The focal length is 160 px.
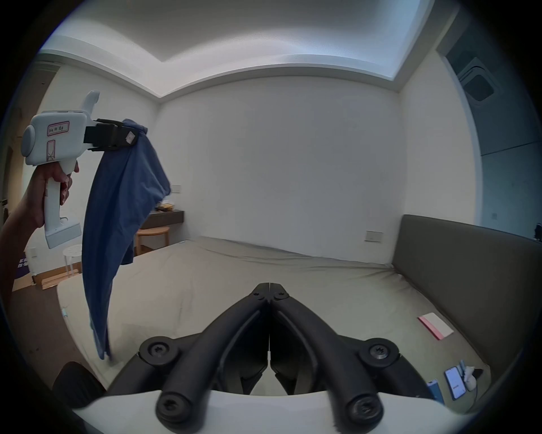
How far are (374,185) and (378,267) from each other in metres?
0.74

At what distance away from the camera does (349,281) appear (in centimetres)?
93.6

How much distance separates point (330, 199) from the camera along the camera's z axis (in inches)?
53.08

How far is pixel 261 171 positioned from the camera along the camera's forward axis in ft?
4.80

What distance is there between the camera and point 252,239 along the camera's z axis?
1544 mm

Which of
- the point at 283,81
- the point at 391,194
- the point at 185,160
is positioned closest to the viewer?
the point at 391,194

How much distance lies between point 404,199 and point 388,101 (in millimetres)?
1047

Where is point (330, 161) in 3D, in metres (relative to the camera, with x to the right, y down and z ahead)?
(0.528, -0.501, 1.318)

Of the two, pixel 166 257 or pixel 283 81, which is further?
pixel 283 81

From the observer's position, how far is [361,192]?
50.34 inches

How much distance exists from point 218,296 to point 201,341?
0.76 metres

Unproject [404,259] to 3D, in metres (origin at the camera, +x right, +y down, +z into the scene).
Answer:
(1.109, 0.350, 0.996)

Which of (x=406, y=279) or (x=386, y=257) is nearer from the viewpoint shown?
(x=406, y=279)

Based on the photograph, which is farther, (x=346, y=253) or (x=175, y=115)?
(x=175, y=115)

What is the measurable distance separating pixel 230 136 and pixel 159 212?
1080 millimetres

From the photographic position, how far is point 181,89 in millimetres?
1456

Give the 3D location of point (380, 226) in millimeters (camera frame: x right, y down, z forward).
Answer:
(1014, 85, 1258)

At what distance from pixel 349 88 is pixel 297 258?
1781mm

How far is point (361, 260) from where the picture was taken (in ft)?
4.34

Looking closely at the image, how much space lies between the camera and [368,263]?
1281mm

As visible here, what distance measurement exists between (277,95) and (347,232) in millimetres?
1532

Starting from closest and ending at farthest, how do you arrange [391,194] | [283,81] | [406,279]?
[406,279] → [391,194] → [283,81]

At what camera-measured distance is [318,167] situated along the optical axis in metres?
1.35
